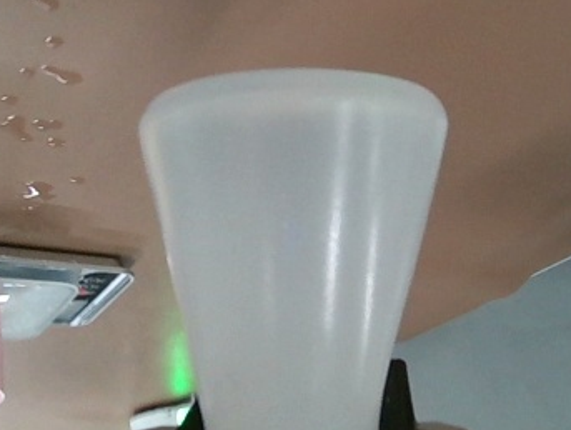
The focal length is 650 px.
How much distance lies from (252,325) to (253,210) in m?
0.022

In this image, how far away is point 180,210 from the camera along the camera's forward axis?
0.137 m

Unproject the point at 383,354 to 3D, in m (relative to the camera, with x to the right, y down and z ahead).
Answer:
(0.020, 0.029, 0.135)

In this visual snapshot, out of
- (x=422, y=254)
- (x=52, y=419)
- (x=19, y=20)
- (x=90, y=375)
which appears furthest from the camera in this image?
(x=52, y=419)

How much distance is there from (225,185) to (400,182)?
0.035 metres

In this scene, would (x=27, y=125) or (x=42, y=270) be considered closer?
(x=27, y=125)

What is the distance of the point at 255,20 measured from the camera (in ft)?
1.249

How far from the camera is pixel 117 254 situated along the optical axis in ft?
2.110

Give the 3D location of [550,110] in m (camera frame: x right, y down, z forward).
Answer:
(0.220, -0.086, 0.513)

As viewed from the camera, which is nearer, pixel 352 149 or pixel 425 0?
pixel 352 149

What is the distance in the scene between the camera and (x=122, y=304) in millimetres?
765

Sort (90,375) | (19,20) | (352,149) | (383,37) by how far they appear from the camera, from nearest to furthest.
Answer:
(352,149), (19,20), (383,37), (90,375)

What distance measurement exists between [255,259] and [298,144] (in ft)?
0.078

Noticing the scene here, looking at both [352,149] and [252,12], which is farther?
[252,12]

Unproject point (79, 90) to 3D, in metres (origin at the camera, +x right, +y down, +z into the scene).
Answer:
(-0.131, -0.080, 0.421)

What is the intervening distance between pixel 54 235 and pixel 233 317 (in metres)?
0.500

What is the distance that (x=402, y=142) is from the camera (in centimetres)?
12.7

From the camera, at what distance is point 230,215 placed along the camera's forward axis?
0.423 feet

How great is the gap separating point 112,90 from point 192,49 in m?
0.065

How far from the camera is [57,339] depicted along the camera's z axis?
84.2 centimetres

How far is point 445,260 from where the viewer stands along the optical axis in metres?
0.799

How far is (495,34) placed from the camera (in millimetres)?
418
